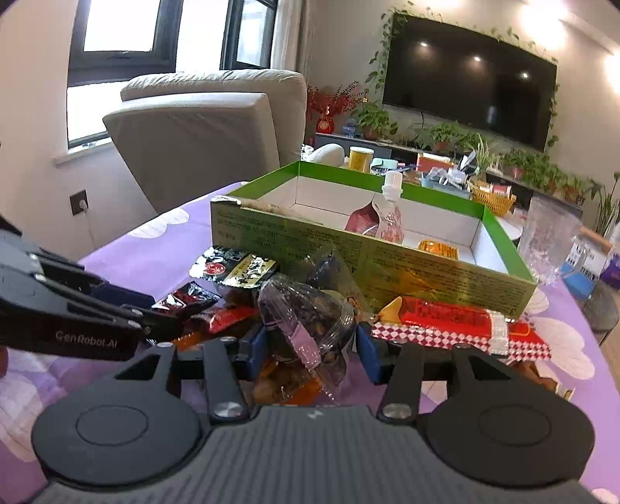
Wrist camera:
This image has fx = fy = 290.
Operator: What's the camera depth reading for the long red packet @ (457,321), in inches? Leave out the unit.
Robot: 5.4
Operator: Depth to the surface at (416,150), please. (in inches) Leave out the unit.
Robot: 87.5
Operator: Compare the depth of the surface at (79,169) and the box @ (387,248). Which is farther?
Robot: surface at (79,169)
